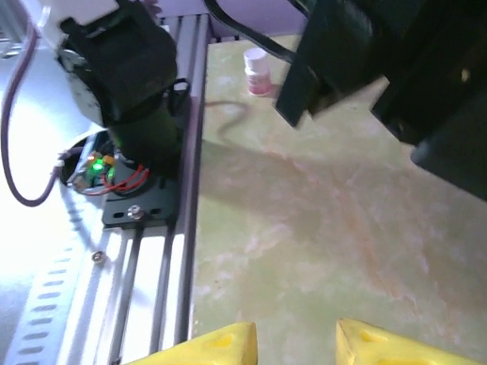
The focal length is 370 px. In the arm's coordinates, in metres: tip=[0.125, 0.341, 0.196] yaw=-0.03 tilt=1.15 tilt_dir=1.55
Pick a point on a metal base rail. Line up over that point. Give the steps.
Metal base rail: at (164, 251)
Where the gripper would land: below the picture
Offset right in the picture ≈ -0.120 m
Offset up in the picture ≈ 0.142 m
Picture right, in the arm's axes = (cos(yaw), sin(yaw)) = (cos(-0.03), sin(-0.03)) = (1.000, -0.030)
Picture up, in the arm's axes = (-sin(yaw), cos(yaw)) = (0.030, 1.000)
Move = offset right · picture right + offset up · picture up = -0.120 · (1.000, -0.030) + 0.142 · (0.030, 1.000) = (-0.116, 0.146) m
New position = tip + move = (0.125, 0.341) + (-0.116, 0.146) = (0.009, 0.487) m
Length of the move = √((-0.116)² + 0.146²) = 0.186 m
Lined up to begin with (within 0.02 m)? 0.186 ≥ 0.02, so no
